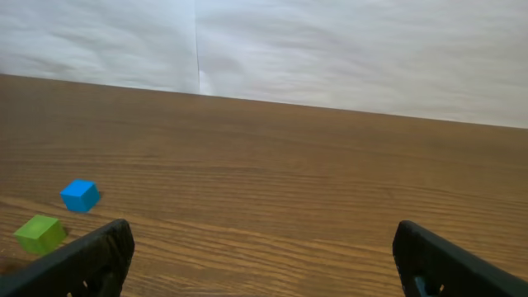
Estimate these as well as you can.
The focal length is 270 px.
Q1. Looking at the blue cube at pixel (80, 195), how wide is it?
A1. 0.042 metres.

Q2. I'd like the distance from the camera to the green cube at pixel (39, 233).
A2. 0.260 metres.

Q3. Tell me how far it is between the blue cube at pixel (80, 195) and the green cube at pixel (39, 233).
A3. 0.060 metres.

